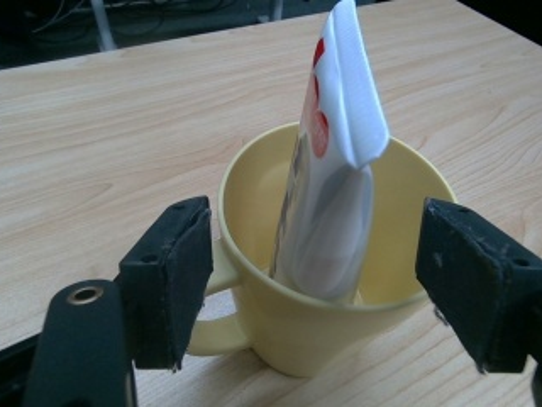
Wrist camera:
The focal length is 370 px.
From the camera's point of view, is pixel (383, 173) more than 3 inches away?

Yes.

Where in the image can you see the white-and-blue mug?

Not in the image.

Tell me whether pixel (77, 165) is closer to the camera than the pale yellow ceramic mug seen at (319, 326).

No.

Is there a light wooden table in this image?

Yes.

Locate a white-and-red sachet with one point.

(331, 170)

